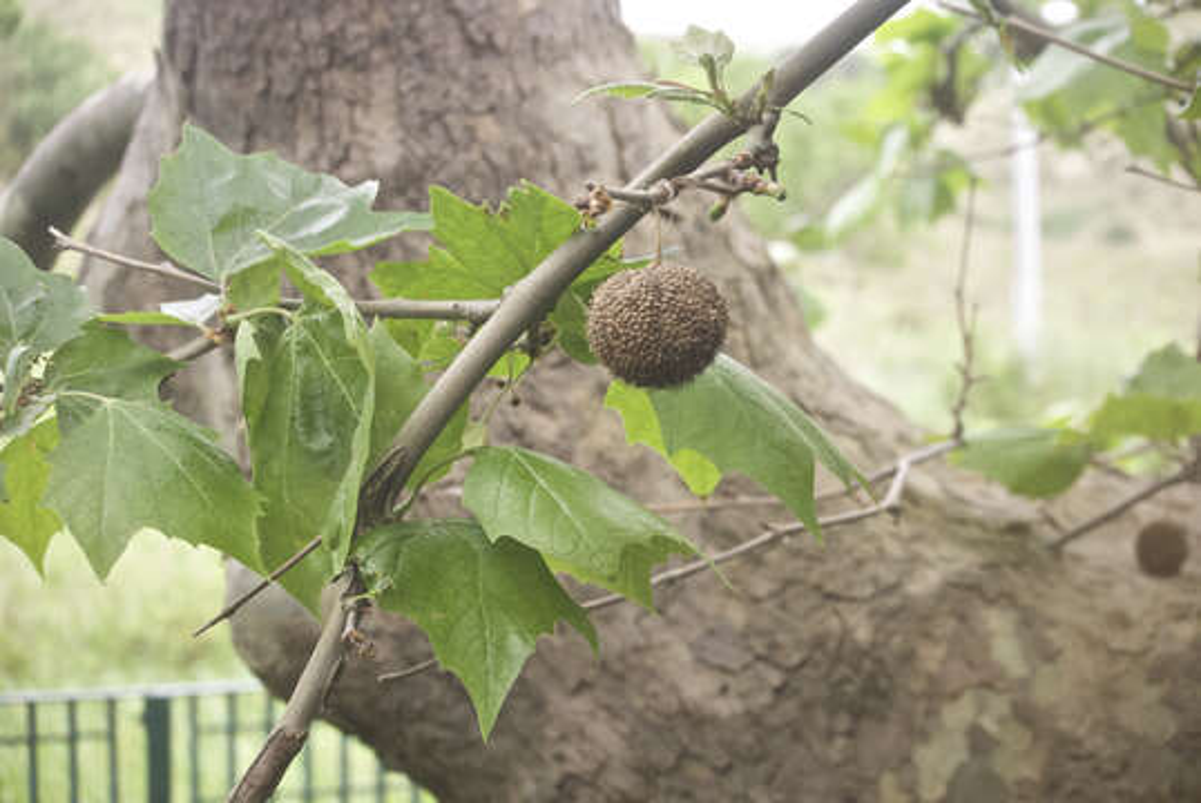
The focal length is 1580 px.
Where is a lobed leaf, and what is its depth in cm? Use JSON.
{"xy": [255, 201], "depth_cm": 36.5}
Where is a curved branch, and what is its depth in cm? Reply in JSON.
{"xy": [1119, 509], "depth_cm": 63.4}
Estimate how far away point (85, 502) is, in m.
0.32
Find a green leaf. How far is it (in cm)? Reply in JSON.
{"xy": [306, 433], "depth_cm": 33.4}
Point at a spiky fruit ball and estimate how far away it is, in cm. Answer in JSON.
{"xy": [657, 324], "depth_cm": 32.2}
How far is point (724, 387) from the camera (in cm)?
35.8
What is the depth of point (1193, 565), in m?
0.64
